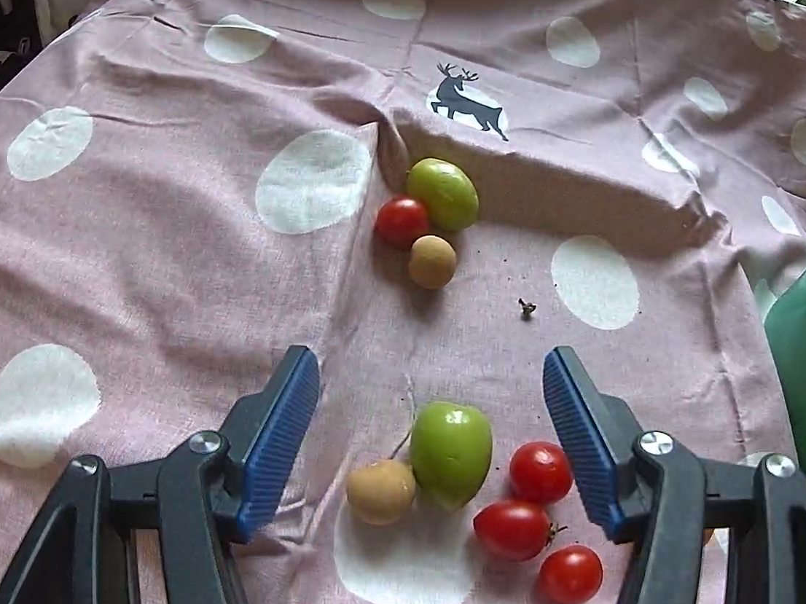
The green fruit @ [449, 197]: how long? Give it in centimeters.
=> 4.6 centimeters
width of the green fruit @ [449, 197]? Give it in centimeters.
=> 3.0 centimeters
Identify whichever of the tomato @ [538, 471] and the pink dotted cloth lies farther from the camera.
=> The pink dotted cloth
